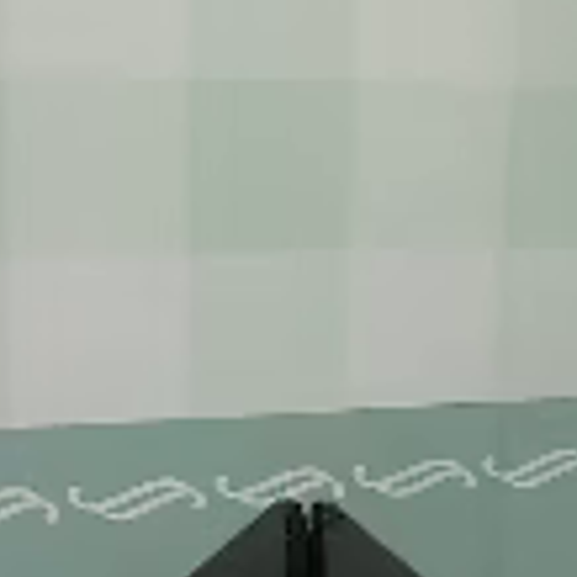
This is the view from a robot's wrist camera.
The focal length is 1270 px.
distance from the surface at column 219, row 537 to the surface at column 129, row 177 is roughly 0.090 m
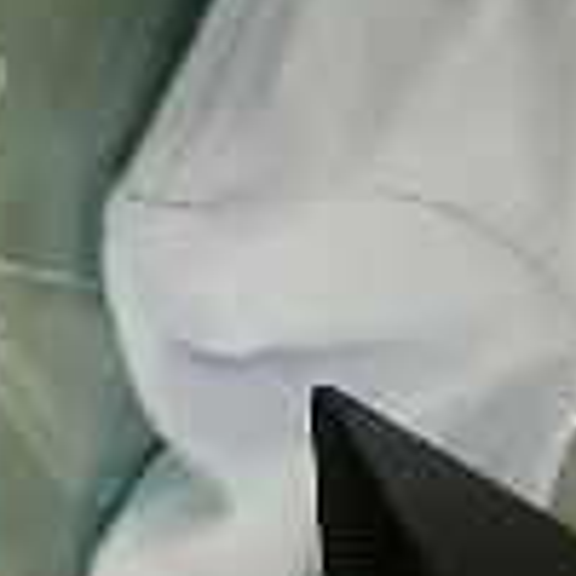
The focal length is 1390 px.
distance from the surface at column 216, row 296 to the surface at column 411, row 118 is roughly 0.046 m
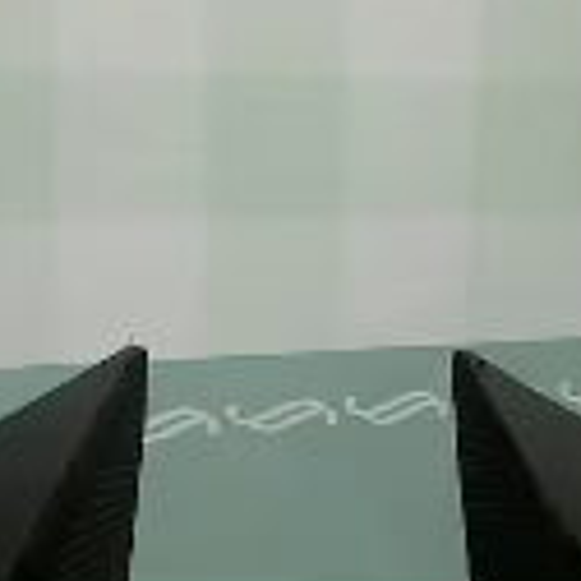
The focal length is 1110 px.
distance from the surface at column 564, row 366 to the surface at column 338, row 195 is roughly 0.092 m
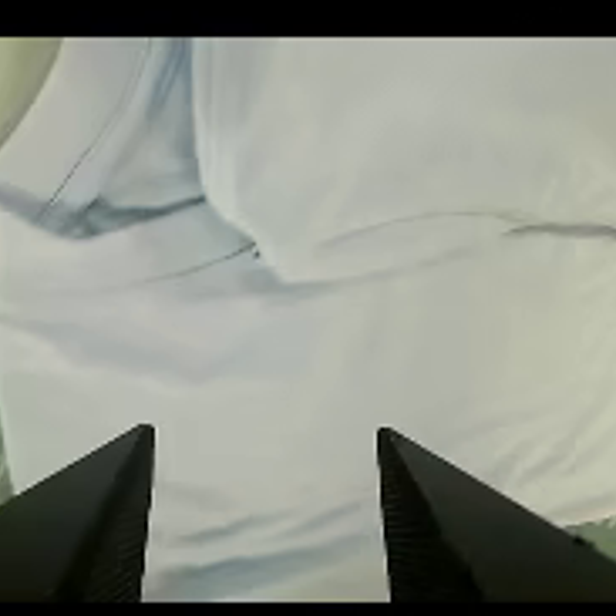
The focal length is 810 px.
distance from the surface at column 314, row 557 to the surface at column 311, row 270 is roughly 0.166 m
